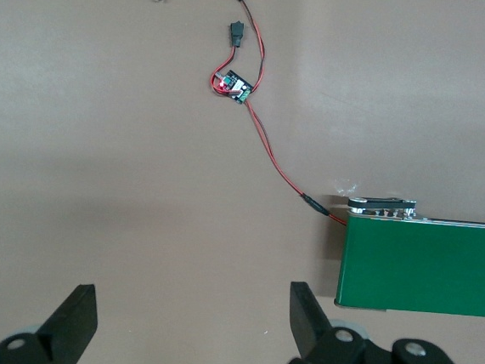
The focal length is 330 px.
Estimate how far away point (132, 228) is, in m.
0.582
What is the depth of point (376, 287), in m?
0.528
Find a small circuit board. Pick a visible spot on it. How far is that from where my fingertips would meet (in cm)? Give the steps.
Where the fingertips would meet: pixel (195, 290), depth ~ 16.4 cm
Small circuit board: pixel (231, 82), depth ~ 53.9 cm
Ahead = object depth - fingertip depth = 53.9 - 16.4 = 37.5 cm
Right of the fingertips ~ 3.6 cm
Down from the fingertips ~ -20.0 cm
Distance = sqrt(ahead**2 + right**2 + down**2) = sqrt(37.5**2 + 3.6**2 + (-20.0)**2) = 42.7 cm
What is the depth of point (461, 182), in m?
0.575
